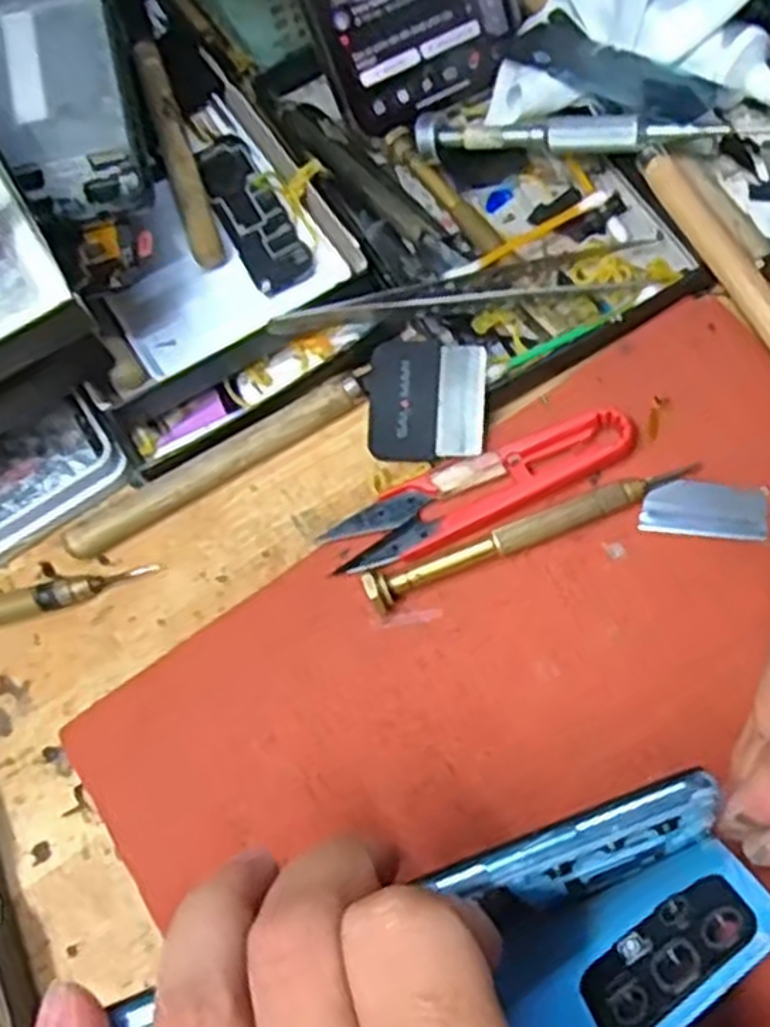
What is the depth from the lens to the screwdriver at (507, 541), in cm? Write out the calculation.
Edge pixels: (365, 594), (697, 470)
True span parallel to the image plane ~ 10.8 cm
Span in pixels = sqrt((697 - 365)**2 + (594 - 470)**2) = 354 px
Focal length ~ 970 px
Distance from the camera = focal length * true span / span in pixels = 970 * 10.8 / 354 = 29.6 cm
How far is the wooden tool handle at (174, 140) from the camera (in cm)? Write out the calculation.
Edge pixels: (141, 40), (214, 269)
True span parallel to the image plane ~ 8.6 cm
Span in pixels = sqrt((214 - 141)**2 + (269 - 40)**2) = 240 px
Distance from the camera = focal length * true span / span in pixels = 970 * 8.6 / 240 = 34.8 cm
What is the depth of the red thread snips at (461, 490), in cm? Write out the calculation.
Edge pixels: (332, 572), (636, 426)
True span parallel to the image plane ~ 10.5 cm
Span in pixels = sqrt((636 - 332)**2 + (572 - 426)**2) = 337 px
Distance from the camera = focal length * true span / span in pixels = 970 * 10.5 / 337 = 30.2 cm
